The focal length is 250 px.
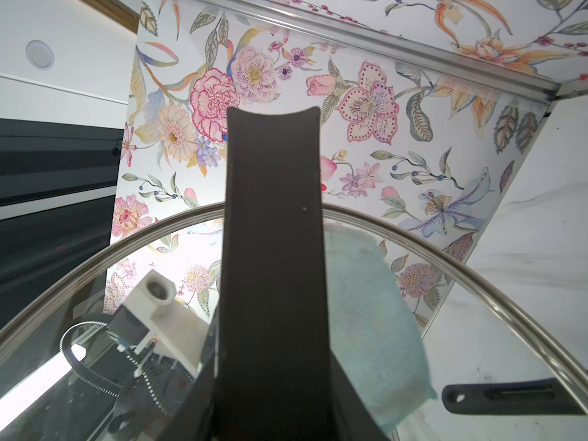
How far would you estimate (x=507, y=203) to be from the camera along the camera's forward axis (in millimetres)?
508

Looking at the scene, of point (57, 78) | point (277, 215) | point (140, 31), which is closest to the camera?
point (277, 215)

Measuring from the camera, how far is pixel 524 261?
435 mm

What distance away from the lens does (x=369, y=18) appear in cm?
49.4

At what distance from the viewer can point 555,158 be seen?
444 millimetres

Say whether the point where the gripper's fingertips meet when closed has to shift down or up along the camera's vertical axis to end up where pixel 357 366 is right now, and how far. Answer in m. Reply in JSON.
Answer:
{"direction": "down", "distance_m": 0.036}

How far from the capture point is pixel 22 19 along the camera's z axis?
3.657 ft

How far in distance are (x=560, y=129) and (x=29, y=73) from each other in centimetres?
217.9

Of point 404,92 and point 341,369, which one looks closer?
point 341,369

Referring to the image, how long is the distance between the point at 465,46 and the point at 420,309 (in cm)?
56.1

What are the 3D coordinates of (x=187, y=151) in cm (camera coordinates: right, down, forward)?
(-31.0, -18.5, 67.9)

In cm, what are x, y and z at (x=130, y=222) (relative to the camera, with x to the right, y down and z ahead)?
(-52.9, 0.6, 74.6)

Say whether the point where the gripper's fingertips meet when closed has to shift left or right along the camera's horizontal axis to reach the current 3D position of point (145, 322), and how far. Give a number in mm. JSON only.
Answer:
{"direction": "left", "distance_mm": 107}

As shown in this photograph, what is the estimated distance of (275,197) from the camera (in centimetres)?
8.1

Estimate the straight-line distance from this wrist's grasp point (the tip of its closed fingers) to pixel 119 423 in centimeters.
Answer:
19.9

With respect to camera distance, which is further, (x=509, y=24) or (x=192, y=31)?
(x=192, y=31)

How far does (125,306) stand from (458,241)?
0.70m

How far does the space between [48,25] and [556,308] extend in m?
2.25

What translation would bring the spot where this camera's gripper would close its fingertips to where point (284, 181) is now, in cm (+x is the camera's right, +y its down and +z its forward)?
(0.5, -6.0, -1.3)

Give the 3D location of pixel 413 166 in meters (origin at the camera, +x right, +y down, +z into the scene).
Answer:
(0.280, -0.121, 0.612)

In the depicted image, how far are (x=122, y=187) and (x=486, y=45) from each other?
938 mm

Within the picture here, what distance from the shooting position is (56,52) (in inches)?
51.33

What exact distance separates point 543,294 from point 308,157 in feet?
1.56

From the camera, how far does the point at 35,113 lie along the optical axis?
4.372ft

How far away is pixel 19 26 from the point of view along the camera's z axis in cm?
111.0

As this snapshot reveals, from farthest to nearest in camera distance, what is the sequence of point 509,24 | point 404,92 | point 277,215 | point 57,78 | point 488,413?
point 57,78 → point 404,92 → point 509,24 → point 488,413 → point 277,215
